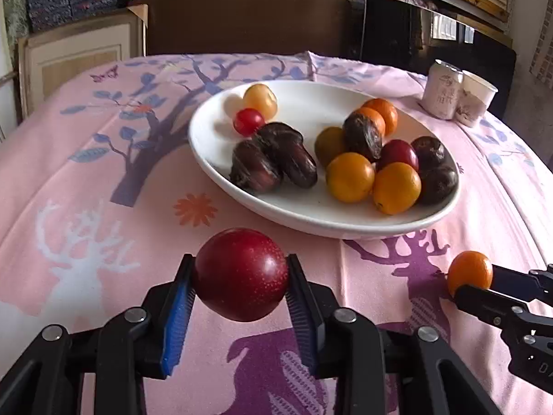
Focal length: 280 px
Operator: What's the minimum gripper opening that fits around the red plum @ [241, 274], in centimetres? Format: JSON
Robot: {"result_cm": 3.7}
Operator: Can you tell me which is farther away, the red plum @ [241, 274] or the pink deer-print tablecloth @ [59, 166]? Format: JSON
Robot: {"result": "pink deer-print tablecloth"}
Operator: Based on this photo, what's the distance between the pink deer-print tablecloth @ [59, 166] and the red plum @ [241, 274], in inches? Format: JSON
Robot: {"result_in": 9.5}
